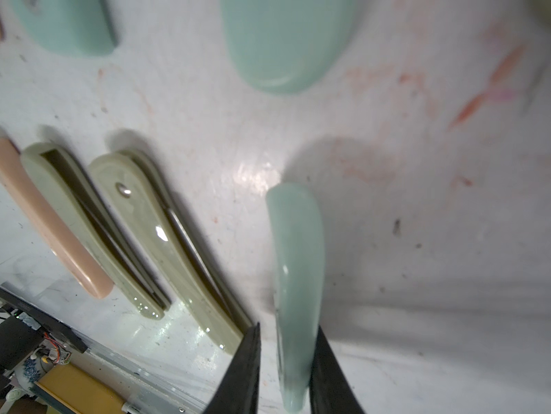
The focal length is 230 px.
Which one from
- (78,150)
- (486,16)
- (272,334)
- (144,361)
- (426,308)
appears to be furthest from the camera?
(144,361)

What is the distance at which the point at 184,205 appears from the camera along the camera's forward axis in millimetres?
83

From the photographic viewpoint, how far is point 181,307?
136 millimetres

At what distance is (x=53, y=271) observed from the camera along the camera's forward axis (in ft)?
0.665

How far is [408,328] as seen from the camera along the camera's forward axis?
7.2cm

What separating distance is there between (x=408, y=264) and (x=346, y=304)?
0.087 feet

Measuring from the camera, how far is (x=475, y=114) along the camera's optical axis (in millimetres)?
39

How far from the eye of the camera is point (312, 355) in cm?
7.7

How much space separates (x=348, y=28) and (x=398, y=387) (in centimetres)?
11.6

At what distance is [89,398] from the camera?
599mm

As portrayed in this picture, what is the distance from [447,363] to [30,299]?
1.585 ft

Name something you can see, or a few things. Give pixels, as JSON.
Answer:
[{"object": "mint-green folding fruit knife", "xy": [297, 250]}]

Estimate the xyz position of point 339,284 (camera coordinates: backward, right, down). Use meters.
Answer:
(-0.074, 0.020, 0.023)

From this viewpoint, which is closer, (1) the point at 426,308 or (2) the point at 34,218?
(1) the point at 426,308

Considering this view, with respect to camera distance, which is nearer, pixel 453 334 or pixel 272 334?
pixel 453 334

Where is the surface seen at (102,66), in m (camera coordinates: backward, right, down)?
(-0.064, -0.046, -0.035)

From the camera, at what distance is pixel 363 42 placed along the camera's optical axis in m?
0.040

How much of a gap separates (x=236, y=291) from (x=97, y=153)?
0.072 meters
